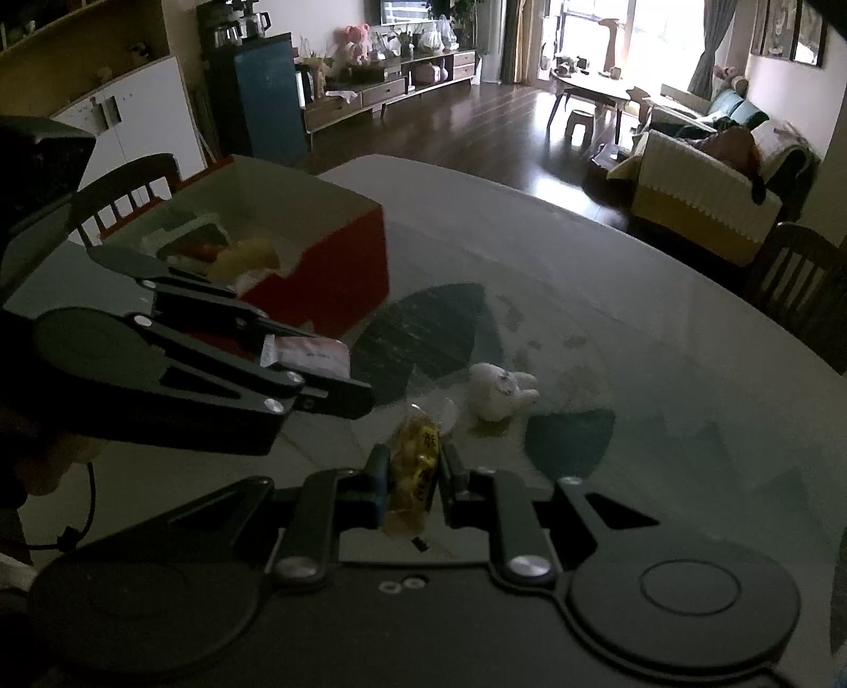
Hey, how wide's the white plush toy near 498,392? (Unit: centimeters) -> 5.1 cm
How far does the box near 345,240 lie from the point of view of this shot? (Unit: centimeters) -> 30.6 cm
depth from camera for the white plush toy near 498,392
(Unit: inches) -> 11.7 in
